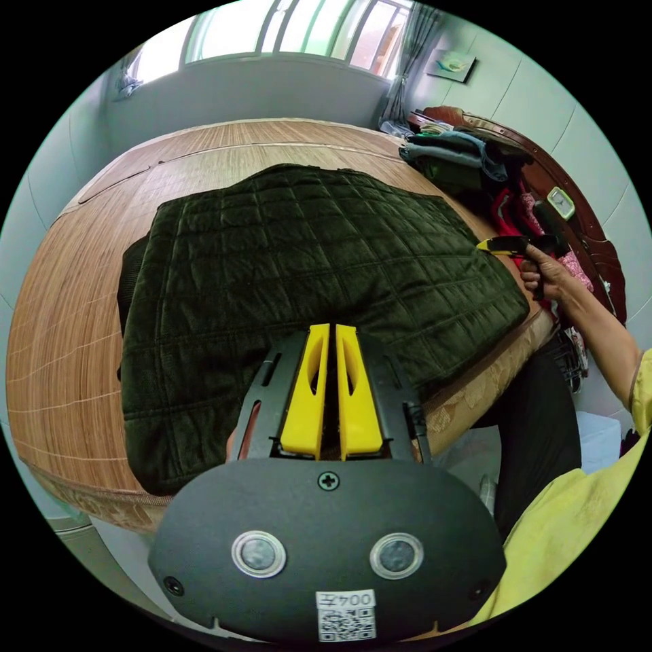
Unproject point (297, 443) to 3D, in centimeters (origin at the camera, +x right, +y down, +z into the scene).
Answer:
(-1.1, 3.9, 6.1)

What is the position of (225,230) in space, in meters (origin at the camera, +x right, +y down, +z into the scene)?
(-0.118, -0.118, 0.187)

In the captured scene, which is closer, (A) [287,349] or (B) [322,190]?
(A) [287,349]

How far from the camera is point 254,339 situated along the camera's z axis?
5.38 inches

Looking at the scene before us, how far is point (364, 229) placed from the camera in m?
0.229

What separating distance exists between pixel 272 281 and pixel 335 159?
55.1cm

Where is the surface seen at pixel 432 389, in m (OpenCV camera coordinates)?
(0.101, 0.055, 0.163)

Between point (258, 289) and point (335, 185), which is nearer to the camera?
point (258, 289)

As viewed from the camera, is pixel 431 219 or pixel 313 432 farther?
pixel 431 219

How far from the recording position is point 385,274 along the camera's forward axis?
196 millimetres

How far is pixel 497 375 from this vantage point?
0.775 feet

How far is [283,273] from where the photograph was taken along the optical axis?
0.565 ft

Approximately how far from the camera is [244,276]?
162 millimetres

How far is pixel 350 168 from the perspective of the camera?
424 mm

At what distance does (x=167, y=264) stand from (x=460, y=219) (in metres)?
0.562

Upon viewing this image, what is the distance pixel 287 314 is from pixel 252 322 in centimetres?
2.9

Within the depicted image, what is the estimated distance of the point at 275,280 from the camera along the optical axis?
167mm

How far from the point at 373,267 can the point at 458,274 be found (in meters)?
0.146

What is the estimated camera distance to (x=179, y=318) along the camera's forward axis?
12.8 centimetres

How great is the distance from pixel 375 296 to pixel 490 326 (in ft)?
0.576

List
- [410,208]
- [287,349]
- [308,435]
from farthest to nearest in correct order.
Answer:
[410,208]
[287,349]
[308,435]

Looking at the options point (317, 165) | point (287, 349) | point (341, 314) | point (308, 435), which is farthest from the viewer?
point (317, 165)

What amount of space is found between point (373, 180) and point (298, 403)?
445 mm
